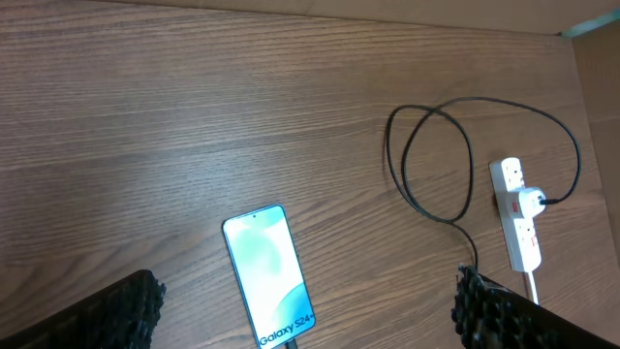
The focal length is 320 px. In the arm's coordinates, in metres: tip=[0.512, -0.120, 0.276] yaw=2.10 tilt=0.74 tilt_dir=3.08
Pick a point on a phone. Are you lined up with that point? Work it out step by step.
Phone: pixel (257, 233)
Spot straight below the gripper: (191, 236)
Offset right in the picture ≈ 0.072 m
Offset up in the picture ≈ 0.004 m
Picture right, in the arm's axes = (cos(yaw), sin(yaw)) = (cos(2.10), sin(2.10)) = (-0.505, 0.863)
Picture up, in the arm's axes = (-sin(yaw), cos(yaw)) = (-0.863, -0.505)
Move = offset right × picture right + offset up × picture up = 0.072 × (-0.505, 0.863) + 0.004 × (-0.863, -0.505) = (-0.040, 0.060) m
Goal = tip + move = (0.512, -0.120) + (-0.040, 0.060) = (0.472, -0.060) m
Distance to move = √((-0.040)² + 0.060²) = 0.072 m
Lined up (within 0.02 m)? 0.072 ≥ 0.02, so no
